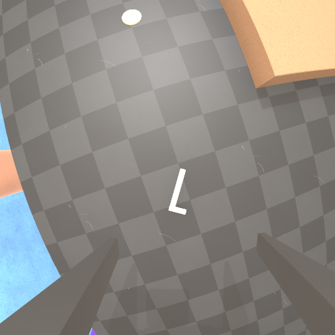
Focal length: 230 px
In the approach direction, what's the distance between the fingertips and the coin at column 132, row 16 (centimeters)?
10.8 centimeters

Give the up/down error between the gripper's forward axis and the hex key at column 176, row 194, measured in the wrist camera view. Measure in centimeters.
1.1 centimeters up

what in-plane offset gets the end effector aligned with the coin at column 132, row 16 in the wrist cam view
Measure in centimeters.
5.6 centimeters to the left, then 21.2 centimeters up

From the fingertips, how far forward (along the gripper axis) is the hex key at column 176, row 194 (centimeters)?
9.9 centimeters

